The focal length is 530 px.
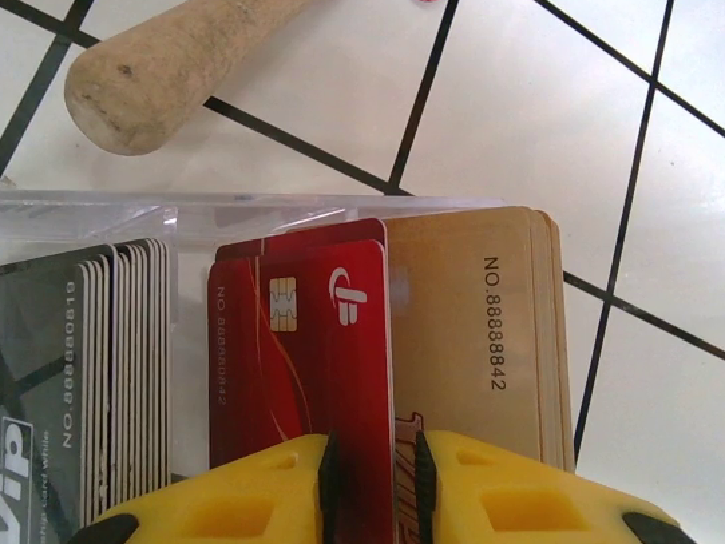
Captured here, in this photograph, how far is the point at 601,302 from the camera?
203mm

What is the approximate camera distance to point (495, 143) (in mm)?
189

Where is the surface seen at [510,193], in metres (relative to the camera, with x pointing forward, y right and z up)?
(0.190, 0.053, 0.029)

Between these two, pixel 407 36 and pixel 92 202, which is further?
pixel 407 36

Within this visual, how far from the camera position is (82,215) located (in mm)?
135

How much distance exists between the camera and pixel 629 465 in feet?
0.66

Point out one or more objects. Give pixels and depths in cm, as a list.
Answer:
- single red card (300,341): 9.8 cm

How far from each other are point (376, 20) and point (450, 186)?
60 mm

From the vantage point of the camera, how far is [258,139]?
15.4cm

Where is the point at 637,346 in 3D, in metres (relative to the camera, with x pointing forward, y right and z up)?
(0.209, 0.109, -0.030)

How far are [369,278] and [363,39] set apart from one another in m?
0.11

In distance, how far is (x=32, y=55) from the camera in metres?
0.13

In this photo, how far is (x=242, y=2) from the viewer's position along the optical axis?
0.403 ft

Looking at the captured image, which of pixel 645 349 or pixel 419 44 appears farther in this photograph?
pixel 645 349

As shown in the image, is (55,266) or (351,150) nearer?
(55,266)

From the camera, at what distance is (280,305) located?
102 millimetres

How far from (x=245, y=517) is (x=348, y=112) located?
0.13 metres

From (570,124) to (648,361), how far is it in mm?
99
